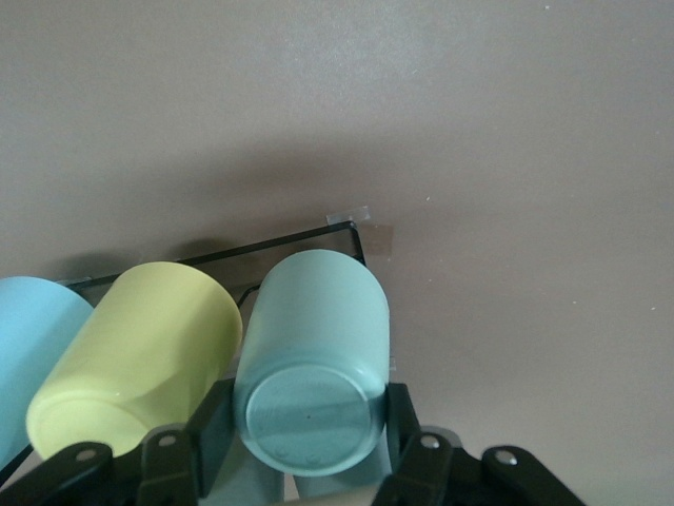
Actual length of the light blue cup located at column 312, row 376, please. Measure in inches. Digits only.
3.9
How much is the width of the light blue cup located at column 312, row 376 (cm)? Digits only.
5.3
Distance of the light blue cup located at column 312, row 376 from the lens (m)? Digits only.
0.134
